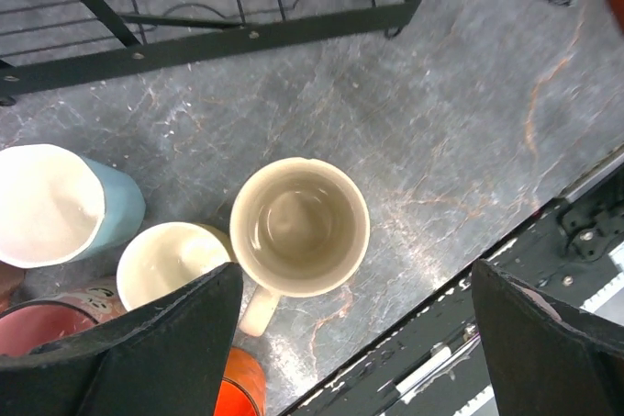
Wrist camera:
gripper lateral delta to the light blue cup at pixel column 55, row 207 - 257 millimeters left.
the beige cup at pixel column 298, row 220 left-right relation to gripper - Left.
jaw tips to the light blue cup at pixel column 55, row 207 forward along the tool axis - 144 millimeters.
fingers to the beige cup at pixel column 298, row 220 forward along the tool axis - 173 millimeters.
